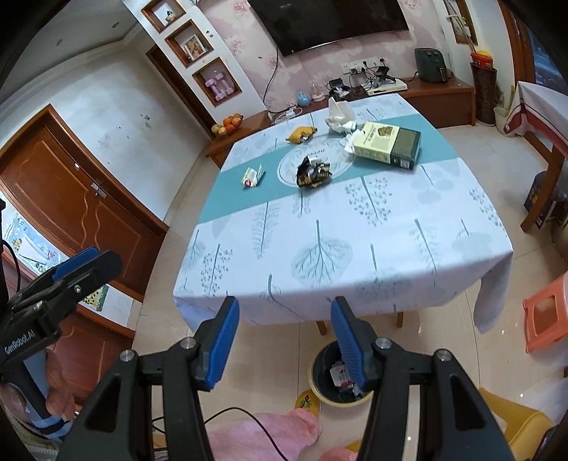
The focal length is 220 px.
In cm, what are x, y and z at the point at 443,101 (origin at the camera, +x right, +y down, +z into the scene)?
(120.3, -108.2, 104.2)

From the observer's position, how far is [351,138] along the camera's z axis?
0.43 m

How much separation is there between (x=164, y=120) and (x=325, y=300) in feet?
10.40

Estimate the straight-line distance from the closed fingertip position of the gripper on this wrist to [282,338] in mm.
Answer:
931

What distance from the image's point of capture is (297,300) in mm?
341

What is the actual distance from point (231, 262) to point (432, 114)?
5.827ft

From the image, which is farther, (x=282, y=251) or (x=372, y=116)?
(x=372, y=116)

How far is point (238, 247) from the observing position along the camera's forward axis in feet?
1.42

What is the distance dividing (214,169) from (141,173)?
3.007 feet

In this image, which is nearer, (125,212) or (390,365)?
(390,365)

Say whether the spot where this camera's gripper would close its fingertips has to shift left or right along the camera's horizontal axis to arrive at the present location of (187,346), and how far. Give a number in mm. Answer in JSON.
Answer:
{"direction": "left", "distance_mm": 41}

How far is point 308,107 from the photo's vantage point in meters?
1.50

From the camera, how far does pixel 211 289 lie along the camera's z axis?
1.312ft

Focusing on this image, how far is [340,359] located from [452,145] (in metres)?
1.58

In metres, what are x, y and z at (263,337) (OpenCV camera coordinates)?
(-0.106, 0.464, 1.003)

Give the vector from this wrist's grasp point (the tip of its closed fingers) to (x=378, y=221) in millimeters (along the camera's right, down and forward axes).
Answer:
(147, -72, 194)

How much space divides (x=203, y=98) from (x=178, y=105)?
1.69 meters

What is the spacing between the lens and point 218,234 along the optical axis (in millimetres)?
488

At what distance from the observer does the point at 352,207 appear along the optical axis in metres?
0.36

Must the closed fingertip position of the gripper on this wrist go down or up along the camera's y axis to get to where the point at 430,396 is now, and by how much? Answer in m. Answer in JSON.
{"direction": "down", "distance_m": 0.020}

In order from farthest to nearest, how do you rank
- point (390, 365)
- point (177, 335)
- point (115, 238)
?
point (115, 238)
point (177, 335)
point (390, 365)

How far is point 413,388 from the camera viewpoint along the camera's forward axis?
0.58 metres

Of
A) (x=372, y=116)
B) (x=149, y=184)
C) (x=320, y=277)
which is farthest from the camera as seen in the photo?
(x=149, y=184)

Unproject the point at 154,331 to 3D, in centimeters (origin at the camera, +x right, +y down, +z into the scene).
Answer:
(-102.0, 68.3, 138.4)

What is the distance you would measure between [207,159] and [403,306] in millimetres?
3170

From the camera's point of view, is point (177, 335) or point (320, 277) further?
point (177, 335)

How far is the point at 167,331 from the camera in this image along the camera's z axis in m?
1.32
